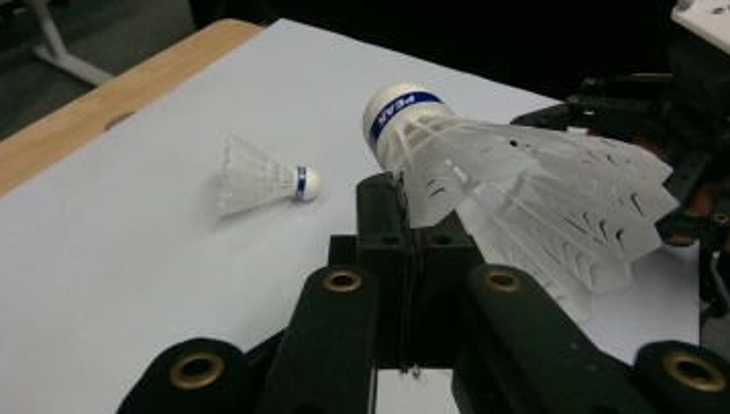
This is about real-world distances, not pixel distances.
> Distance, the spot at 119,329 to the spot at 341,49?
15.3 inches
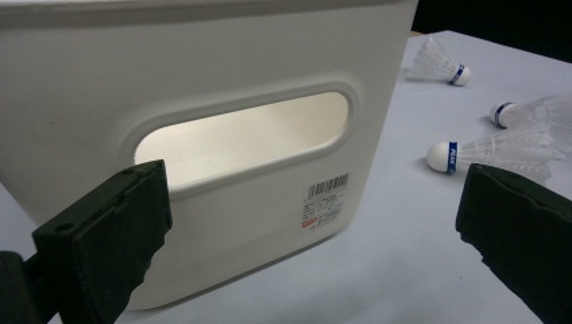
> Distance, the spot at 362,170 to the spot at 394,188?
3.7 inches
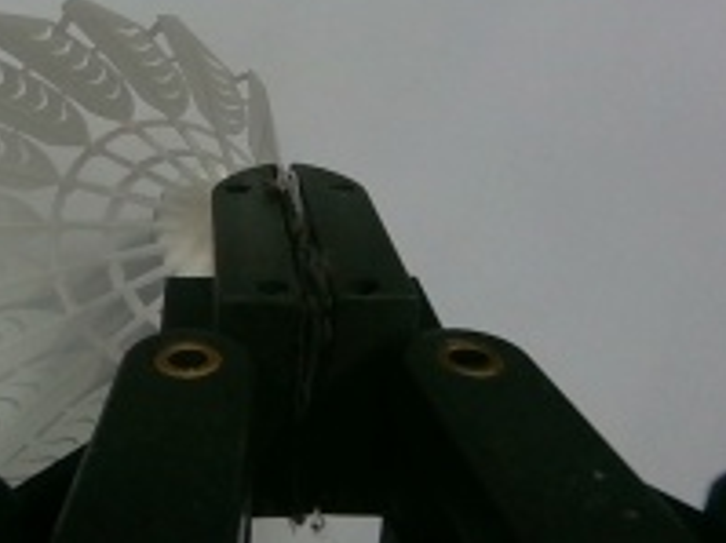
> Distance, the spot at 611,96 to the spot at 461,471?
7.1 inches
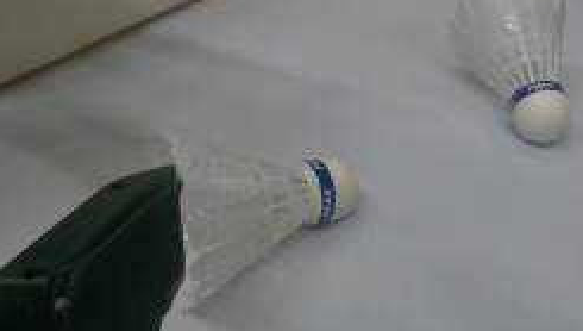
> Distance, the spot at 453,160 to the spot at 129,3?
10.1 inches
